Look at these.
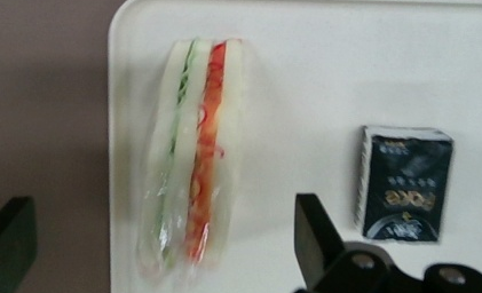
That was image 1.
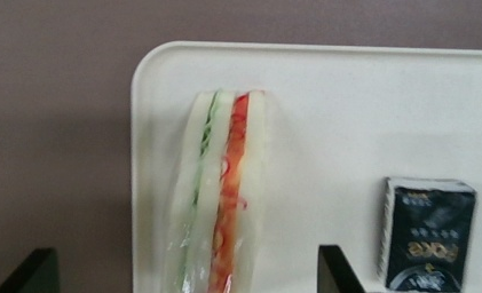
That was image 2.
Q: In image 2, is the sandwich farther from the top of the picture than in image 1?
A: Yes.
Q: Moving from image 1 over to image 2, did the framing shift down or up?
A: Up.
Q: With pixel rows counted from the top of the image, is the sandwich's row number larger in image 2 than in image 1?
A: Yes.
